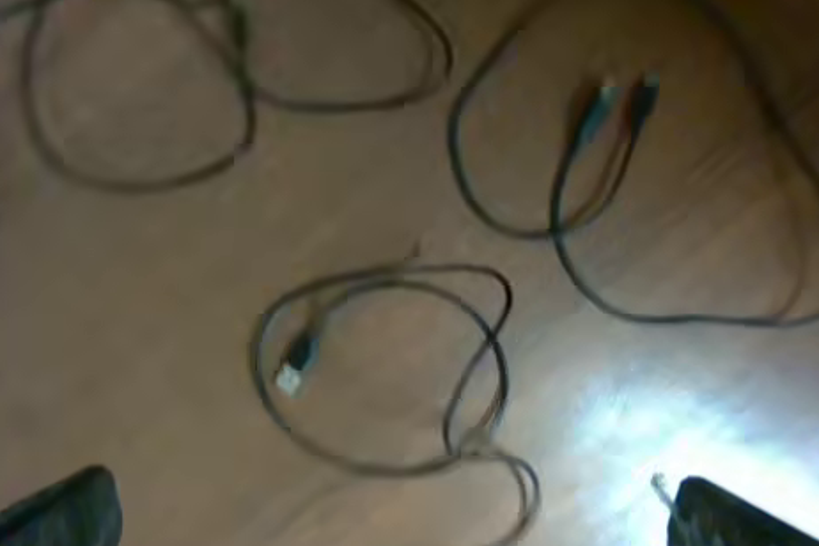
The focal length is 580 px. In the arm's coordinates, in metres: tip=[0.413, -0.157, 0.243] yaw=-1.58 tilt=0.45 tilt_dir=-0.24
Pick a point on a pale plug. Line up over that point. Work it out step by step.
Pale plug: at (293, 373)
Where the gripper would land: (352, 352)
Error right in the image: about -0.036 m
Error up in the image: about -0.012 m
Image right, in the arm's axes = (cos(yaw), sin(yaw)) = (cos(-1.58), sin(-1.58)) = (-0.009, -1.000)
Image up, in the arm's axes = (-sin(yaw), cos(yaw)) = (1.000, -0.009)
Move = error right * image right + error up * image up = -0.036 * (-0.009, -1.000) + (-0.012) * (1.000, -0.009) = (-0.012, 0.036) m
Goal = tip + move = (0.413, -0.157) + (-0.012, 0.036) = (0.401, -0.121) m
Length of the move = sqrt((-0.012)^2 + 0.036^2) = 0.038 m
Lined up before moving (within 0.02 m)? 0.038 >= 0.02, so no
